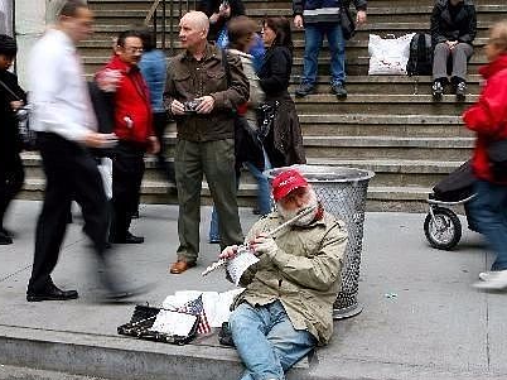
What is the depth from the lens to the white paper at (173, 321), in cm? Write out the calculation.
Opposite edges: (154, 320), (193, 327)
True size parallel to the image plane ~ 22.9 cm
Size in the image = sqrt((193 - 154)**2 + (327 - 320)**2) = 40 px
Focal length ~ 870 px
Distance from the camera = focal length * true size / size in the image = 870 * 22.9 / 40 = 498.1 cm
